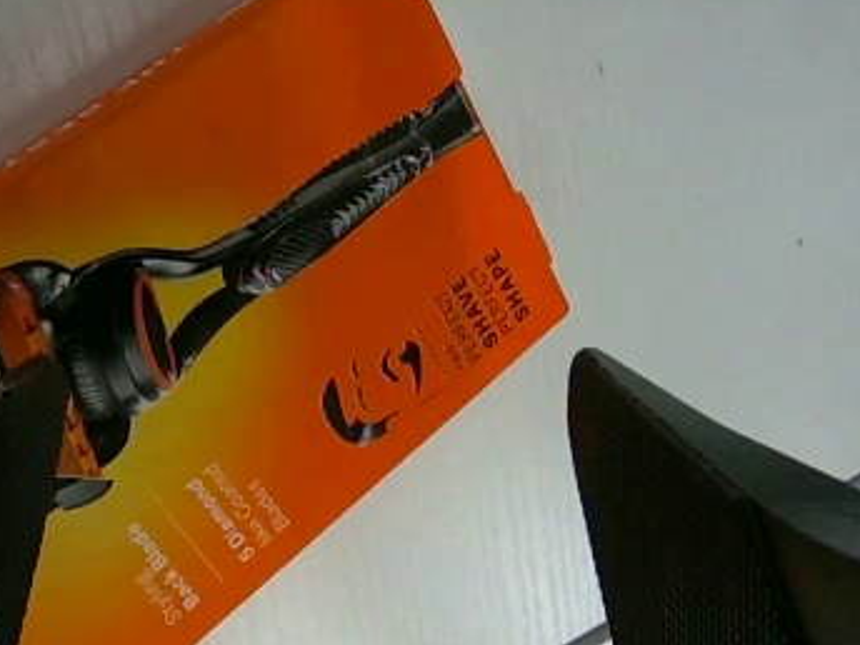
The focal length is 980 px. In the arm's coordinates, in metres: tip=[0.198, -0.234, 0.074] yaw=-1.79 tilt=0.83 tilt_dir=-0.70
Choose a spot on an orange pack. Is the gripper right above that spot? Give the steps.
Orange pack: at (278, 258)
Spot straight below the gripper: (206, 315)
Offset right in the image: about 0.014 m
Offset up in the image: about 0.009 m
Image right, in the arm's axes = (cos(yaw), sin(yaw)) = (cos(-1.79), sin(-1.79)) = (-0.217, -0.976)
Image up, in the arm's axes = (-sin(yaw), cos(yaw)) = (0.976, -0.217)
Move = offset right * image right + offset up * image up = 0.014 * (-0.217, -0.976) + 0.009 * (0.976, -0.217) = (0.006, -0.016) m
Target = tip + move = (0.198, -0.234) + (0.006, -0.016) = (0.204, -0.250) m
Length of the move = sqrt(0.006^2 + (-0.016)^2) = 0.017 m
Lined up (within 0.02 m)? 0.017 < 0.02, so yes
